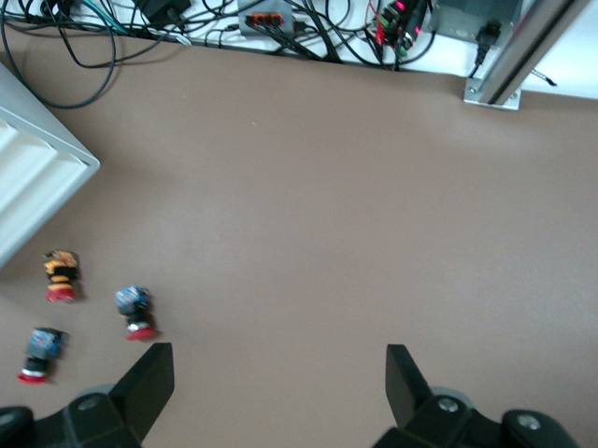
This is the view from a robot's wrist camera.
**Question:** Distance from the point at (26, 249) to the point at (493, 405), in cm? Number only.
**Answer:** 75.9

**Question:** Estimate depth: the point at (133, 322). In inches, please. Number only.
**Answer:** 20.9

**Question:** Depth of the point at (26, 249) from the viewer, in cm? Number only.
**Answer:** 60.6

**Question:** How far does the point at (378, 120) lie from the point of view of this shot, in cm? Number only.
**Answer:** 56.8

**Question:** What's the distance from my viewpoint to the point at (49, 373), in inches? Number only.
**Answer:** 22.1

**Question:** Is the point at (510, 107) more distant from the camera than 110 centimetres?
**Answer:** No

